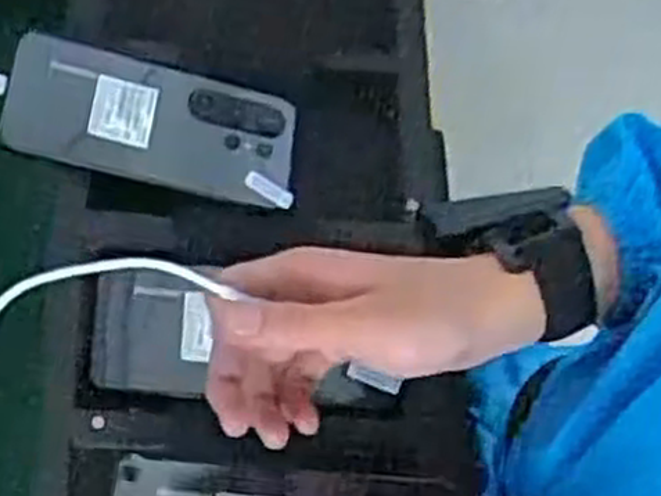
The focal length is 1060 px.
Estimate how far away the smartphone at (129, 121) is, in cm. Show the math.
Edges: (4, 89), (291, 161)
Actual size across the line of sight ~ 17.4 cm
Apparent size = sqrt((291 - 4)**2 + (161 - 89)**2) = 296 px
Distance from the camera = focal length * actual size / apparent size = 1060 * 17.4 / 296 = 62.3 cm
